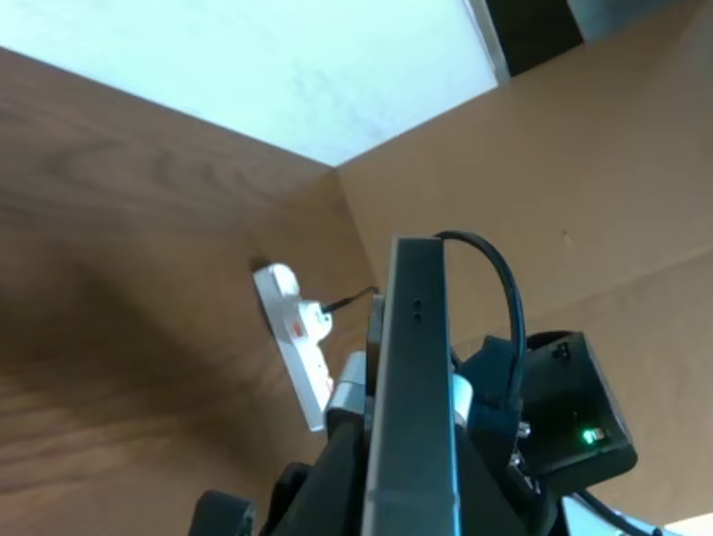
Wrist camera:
> closer one? the surface at x=644, y=30 / the surface at x=429, y=346
[A] the surface at x=429, y=346
[B] the surface at x=644, y=30
A
> How far away from the viewer does the surface at x=434, y=119 sit?
[A] 494 mm
[B] 2248 mm
[C] 4795 mm
[D] 1054 mm
D
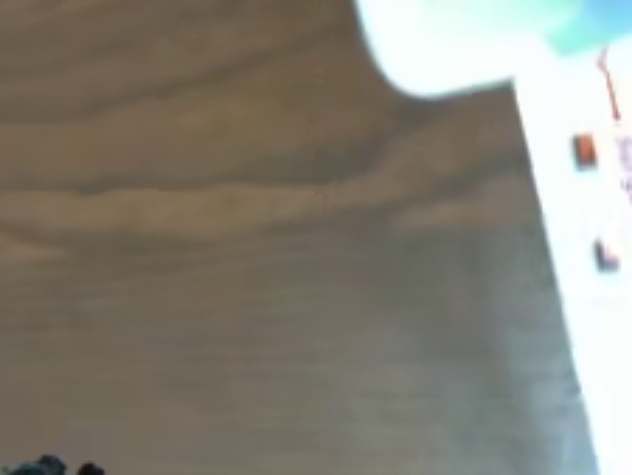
> closer one? the surface at x=63, y=375 / the surface at x=271, y=82
[A] the surface at x=63, y=375
[B] the surface at x=271, y=82
B
> How far away from the viewer does the surface at x=504, y=324 sit?
[A] 145 mm
[B] 243 mm
[C] 409 mm
[D] 686 mm
B
